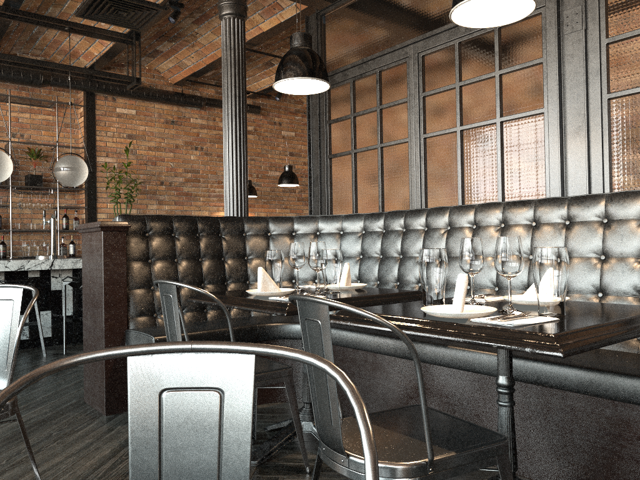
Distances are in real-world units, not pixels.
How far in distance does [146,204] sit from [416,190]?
523 cm

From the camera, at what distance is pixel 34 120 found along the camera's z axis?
7.61m

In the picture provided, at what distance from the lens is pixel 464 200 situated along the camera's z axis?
3.77m

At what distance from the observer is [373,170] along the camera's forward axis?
4452mm

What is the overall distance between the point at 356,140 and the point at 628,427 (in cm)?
312

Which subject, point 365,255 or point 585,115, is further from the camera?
point 365,255

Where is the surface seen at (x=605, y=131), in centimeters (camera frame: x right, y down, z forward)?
(155, -59, 302)

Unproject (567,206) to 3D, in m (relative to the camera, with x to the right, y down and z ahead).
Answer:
(1.22, -0.17, 2.74)

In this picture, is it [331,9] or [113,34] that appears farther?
[113,34]

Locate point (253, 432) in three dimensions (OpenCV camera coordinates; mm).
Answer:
(-331, 956, 2758)

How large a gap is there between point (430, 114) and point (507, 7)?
6.49 ft

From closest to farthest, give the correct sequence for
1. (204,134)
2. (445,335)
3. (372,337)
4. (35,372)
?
(35,372), (445,335), (372,337), (204,134)

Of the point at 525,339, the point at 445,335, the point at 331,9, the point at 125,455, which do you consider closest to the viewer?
the point at 525,339

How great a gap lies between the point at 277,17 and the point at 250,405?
606cm

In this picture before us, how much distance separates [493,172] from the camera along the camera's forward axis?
3586 mm

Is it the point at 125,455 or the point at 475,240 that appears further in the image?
the point at 125,455

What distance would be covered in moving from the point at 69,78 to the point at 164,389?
6.15m

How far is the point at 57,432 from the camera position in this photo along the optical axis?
3004mm

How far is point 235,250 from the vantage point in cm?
393

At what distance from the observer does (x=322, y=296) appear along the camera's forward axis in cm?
240

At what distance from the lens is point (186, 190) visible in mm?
8558

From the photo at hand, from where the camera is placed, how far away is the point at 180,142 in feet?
27.9

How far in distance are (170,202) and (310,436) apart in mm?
6154
